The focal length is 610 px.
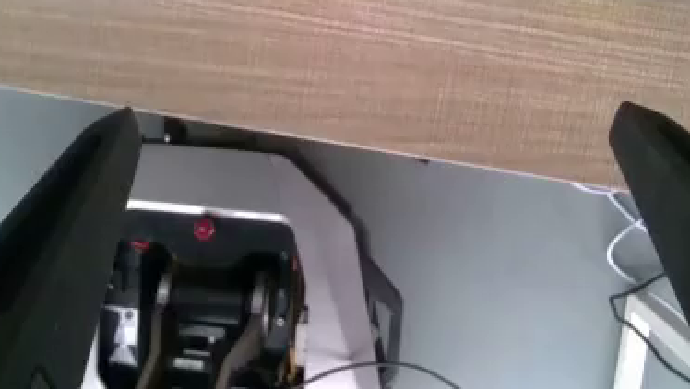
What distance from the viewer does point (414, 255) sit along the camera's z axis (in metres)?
1.045

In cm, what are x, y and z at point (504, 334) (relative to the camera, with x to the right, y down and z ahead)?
(27.0, 23.6, 104.9)

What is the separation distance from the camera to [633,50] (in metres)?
0.329

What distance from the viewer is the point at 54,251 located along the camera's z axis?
8.6 cm

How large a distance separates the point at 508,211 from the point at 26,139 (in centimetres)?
86.4

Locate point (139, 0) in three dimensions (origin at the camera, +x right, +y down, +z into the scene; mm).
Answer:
(-117, -111, 334)

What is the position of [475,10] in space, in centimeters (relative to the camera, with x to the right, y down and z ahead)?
(7.1, -10.2, 32.8)

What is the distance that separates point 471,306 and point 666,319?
0.982 feet

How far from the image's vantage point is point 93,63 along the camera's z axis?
13.43 inches

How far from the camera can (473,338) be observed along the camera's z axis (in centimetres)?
105.3

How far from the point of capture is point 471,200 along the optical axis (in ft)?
3.377

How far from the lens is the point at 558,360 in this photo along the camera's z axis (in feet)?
3.440

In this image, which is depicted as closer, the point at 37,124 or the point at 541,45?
the point at 541,45

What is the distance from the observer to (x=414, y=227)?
1040 millimetres

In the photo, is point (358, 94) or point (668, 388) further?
point (668, 388)

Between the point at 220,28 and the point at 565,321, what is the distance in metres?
0.887

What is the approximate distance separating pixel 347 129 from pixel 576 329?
0.841 meters

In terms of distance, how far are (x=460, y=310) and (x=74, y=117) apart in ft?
2.504

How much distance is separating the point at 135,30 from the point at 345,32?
0.396 ft

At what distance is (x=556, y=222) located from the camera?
102.6 centimetres

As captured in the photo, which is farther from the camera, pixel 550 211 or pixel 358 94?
pixel 550 211
